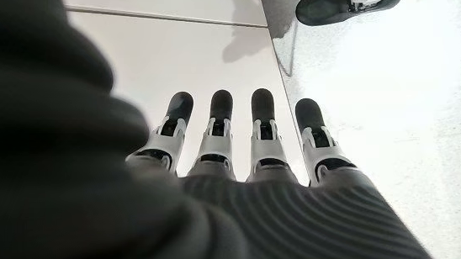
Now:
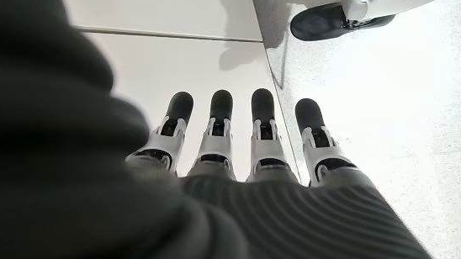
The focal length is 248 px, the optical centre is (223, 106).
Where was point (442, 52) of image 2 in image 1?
[448, 34]
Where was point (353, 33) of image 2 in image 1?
[359, 16]
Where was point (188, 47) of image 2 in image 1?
[194, 32]
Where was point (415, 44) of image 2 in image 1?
[422, 26]
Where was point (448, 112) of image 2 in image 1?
[454, 95]
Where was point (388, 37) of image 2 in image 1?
[394, 20]
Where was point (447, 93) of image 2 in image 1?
[453, 76]
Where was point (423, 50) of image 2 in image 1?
[430, 33]
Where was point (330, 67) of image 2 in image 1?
[335, 52]
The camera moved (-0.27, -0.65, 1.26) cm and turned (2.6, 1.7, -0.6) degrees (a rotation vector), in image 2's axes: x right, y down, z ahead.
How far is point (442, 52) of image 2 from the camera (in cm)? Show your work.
In image 1: (448, 34)
Lens distortion: small
With the camera's turn undone = (448, 34) rotated by (-2.6, -1.7, 0.6) degrees = (433, 50)
Parallax in x = 433 − 442 = -9 px, too small to triangulate
Depth by eye ≈ 41.9 cm
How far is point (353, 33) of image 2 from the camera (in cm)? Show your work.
In image 1: (359, 16)
Lens distortion: small
With the camera's turn undone = (359, 16) rotated by (-2.6, -1.7, 0.6) degrees = (348, 31)
Parallax in x = 348 − 353 = -5 px, too small to triangulate
Depth by eye ≈ 47.0 cm
